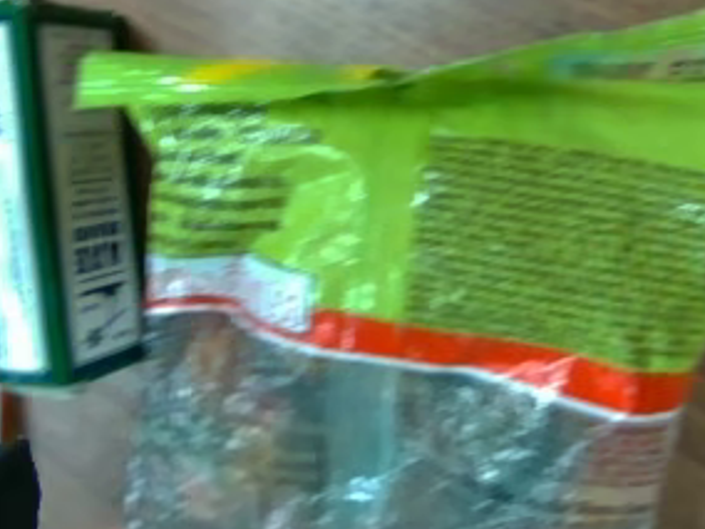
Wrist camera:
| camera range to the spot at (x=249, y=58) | 20.2 centimetres |
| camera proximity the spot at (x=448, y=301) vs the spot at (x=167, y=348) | the spot at (x=448, y=301) |
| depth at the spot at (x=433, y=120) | 14.9 centimetres |
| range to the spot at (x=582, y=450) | 15.4 centimetres |
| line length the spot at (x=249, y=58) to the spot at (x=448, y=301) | 8.8 centimetres |
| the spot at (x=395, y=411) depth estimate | 16.5 centimetres |
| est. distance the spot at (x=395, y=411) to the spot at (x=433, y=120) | 5.9 centimetres |
